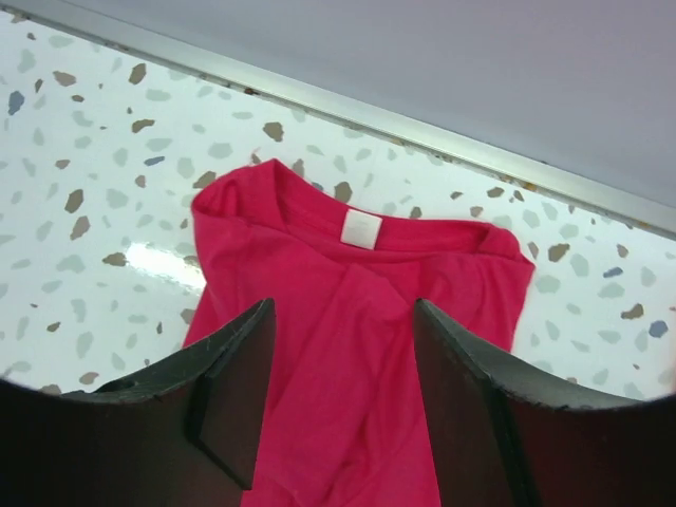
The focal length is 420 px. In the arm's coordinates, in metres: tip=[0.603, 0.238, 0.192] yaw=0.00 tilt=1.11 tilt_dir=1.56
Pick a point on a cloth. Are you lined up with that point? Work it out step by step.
Cloth: pixel (345, 440)
Spot straight below the gripper: (340, 334)
Error right in the image ≈ 0.003 m
Error up in the image ≈ -0.074 m
Image right, in the arm's axes = (cos(yaw), sin(yaw)) = (cos(0.00), sin(0.00)) = (1.000, 0.000)
Image up, in the arm's axes = (-sin(yaw), cos(yaw)) = (0.000, 1.000)
Move = error right * image right + error up * image up = 0.003 * (1.000, 0.000) + (-0.074) * (0.000, 1.000) = (0.003, -0.074) m
New position = tip + move = (0.603, 0.238) + (0.003, -0.074) = (0.606, 0.164) m
Length of the move = sqrt(0.003^2 + (-0.074)^2) = 0.074 m
Lined up (within 0.02 m)? 0.074 >= 0.02, so no
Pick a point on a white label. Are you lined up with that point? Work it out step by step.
White label: pixel (360, 227)
Spot straight below the gripper: (340, 334)
Error right in the image ≈ 0.015 m
Error up in the image ≈ 0.081 m
Image right, in the arm's axes = (cos(yaw), sin(yaw)) = (cos(0.00), sin(0.00)) = (1.000, 0.000)
Image up, in the arm's axes = (-sin(yaw), cos(yaw)) = (0.000, 1.000)
Move = error right * image right + error up * image up = 0.015 * (1.000, 0.000) + 0.081 * (0.000, 1.000) = (0.015, 0.081) m
New position = tip + move = (0.603, 0.238) + (0.015, 0.081) = (0.618, 0.319) m
Length of the move = sqrt(0.015^2 + 0.081^2) = 0.082 m
Lined up (within 0.02 m)? 0.082 >= 0.02, so no
